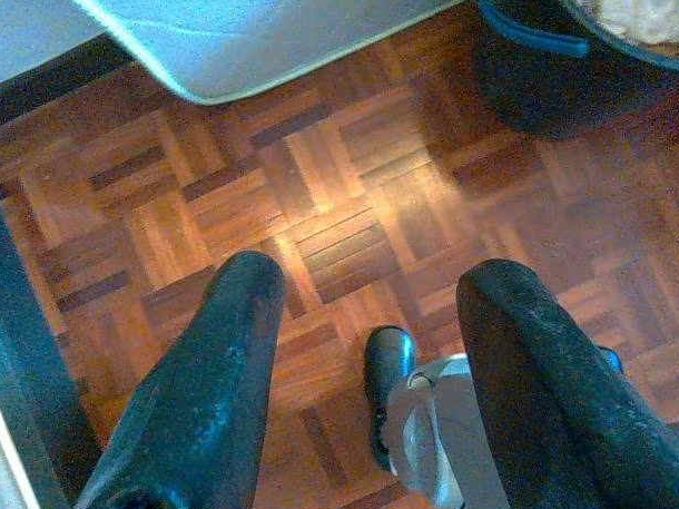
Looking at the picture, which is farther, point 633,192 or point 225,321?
point 633,192

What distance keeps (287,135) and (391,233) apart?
21.3cm

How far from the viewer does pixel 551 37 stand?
1.280 feet

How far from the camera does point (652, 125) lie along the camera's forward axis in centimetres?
65.0

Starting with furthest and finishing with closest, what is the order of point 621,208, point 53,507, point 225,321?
point 621,208 > point 53,507 > point 225,321

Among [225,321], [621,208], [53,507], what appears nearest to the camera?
[225,321]

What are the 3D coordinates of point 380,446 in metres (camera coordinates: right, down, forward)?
(0.056, 0.270, 0.630)

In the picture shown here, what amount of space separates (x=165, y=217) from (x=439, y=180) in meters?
0.41

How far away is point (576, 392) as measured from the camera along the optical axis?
2.40 inches

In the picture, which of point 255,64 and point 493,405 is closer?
point 493,405

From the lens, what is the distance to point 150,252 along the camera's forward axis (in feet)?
2.23

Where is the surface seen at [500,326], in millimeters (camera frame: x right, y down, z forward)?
(29, 13, 81)

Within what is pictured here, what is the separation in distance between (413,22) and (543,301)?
688 millimetres

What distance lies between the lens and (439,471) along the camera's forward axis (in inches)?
12.83

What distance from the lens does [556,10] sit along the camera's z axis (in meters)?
0.37

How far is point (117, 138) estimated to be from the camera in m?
0.69

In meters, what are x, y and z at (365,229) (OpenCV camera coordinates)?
(0.037, -0.035, 0.660)

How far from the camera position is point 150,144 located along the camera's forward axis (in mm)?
686

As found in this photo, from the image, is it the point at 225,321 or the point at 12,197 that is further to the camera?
the point at 12,197

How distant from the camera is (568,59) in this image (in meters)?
0.41

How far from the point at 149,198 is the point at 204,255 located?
12.3 cm

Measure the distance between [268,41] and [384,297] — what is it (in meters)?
0.38

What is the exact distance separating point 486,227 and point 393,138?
0.619ft
